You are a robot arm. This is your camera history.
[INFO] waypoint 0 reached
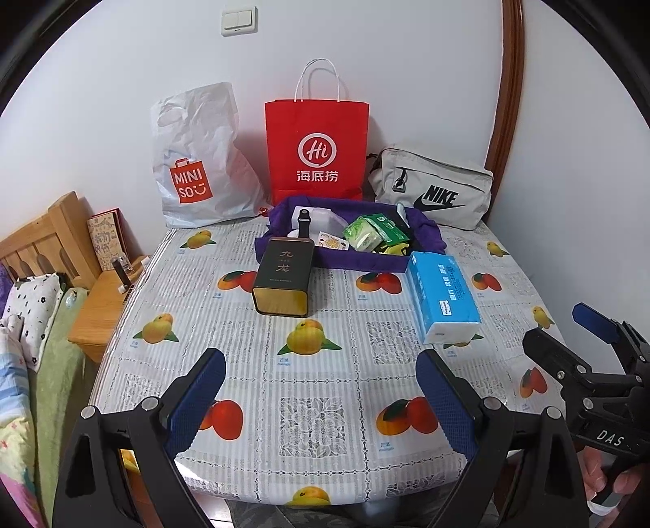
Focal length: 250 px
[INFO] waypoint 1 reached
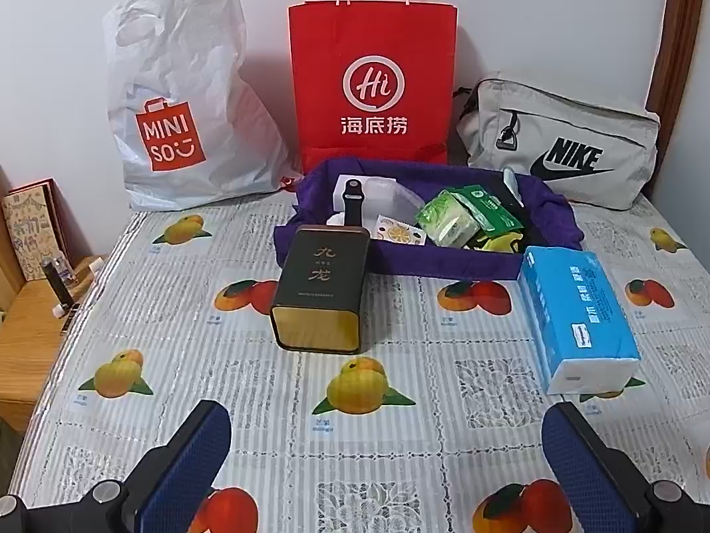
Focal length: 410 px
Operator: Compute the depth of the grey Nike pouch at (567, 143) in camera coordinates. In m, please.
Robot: approximately 0.562 metres
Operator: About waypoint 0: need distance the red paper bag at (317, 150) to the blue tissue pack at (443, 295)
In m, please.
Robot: approximately 0.405 metres
